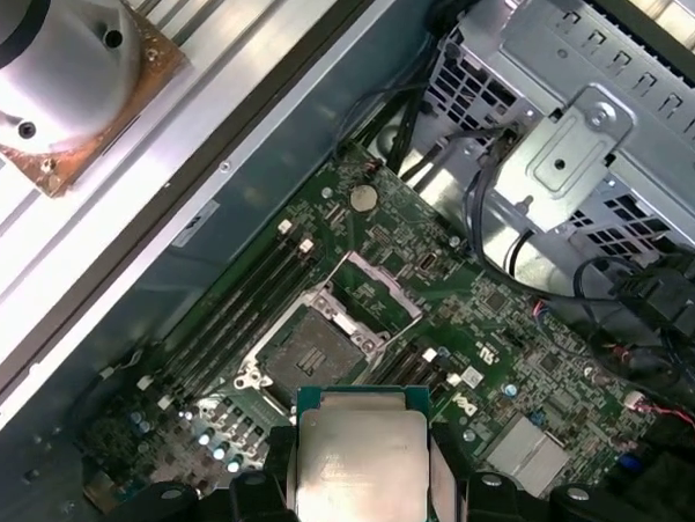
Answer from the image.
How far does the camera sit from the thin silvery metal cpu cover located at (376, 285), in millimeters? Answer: Around 338 mm.
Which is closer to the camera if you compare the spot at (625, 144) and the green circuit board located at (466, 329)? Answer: The spot at (625, 144), I think.
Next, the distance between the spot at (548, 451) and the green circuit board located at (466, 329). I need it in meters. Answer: Close to 0.101 m.
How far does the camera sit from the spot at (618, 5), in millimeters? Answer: I'd say 270 mm.
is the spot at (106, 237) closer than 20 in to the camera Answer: yes
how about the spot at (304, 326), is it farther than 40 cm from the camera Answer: no
